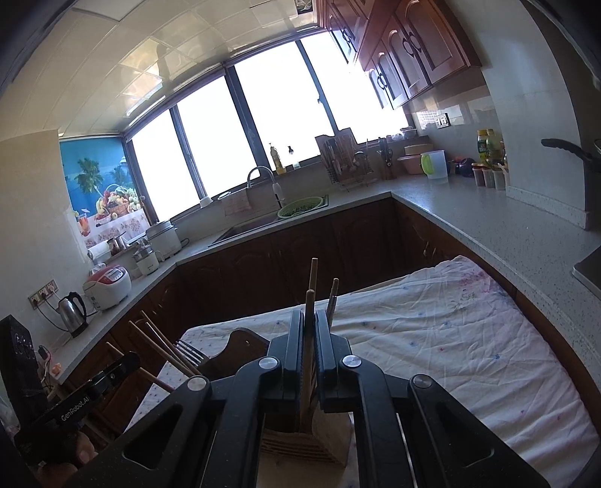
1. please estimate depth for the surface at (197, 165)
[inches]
Roughly 73.5 in from the viewpoint.
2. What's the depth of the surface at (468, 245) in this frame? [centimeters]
Looks like 44.4 cm.
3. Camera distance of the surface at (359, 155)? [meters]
1.366 m from the camera.
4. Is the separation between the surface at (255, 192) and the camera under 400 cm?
yes
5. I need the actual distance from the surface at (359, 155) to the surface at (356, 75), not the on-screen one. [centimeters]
Close to 79.6 cm.
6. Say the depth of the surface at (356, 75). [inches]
Estimated at 54.8 in.
